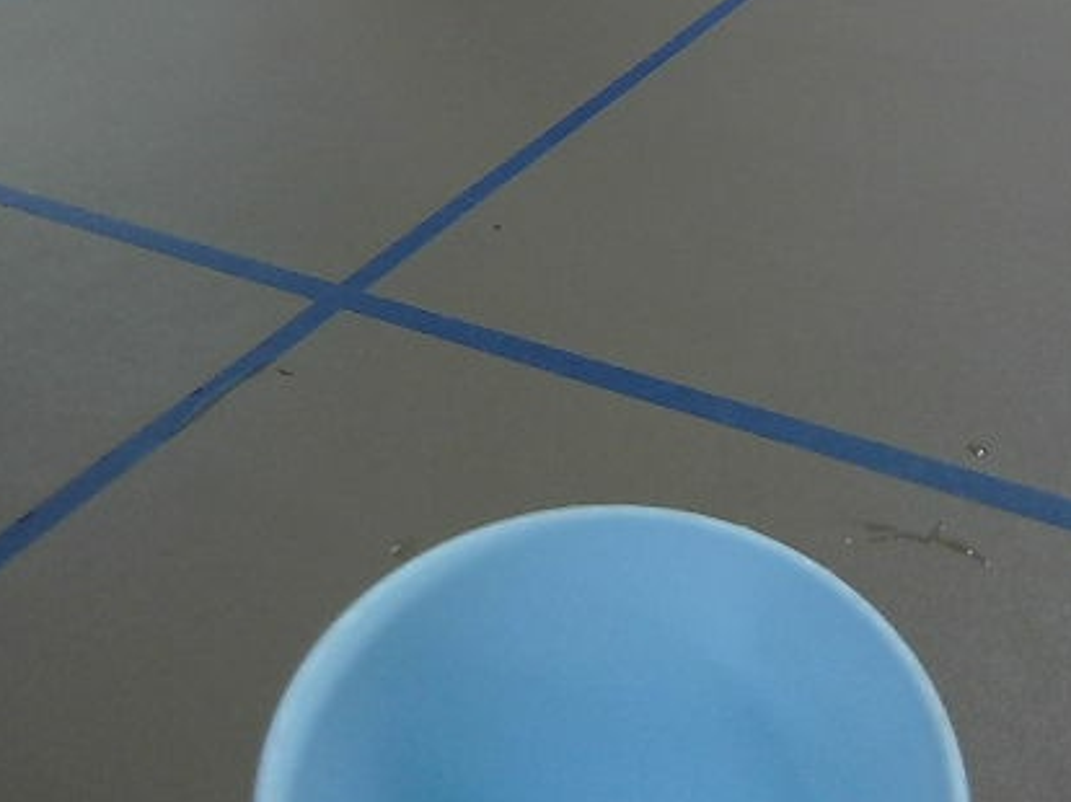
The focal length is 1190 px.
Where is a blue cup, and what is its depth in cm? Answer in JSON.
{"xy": [585, 707], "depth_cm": 17.0}
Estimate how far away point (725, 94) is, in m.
0.482
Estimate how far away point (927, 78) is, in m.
0.481
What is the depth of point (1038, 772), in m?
0.217
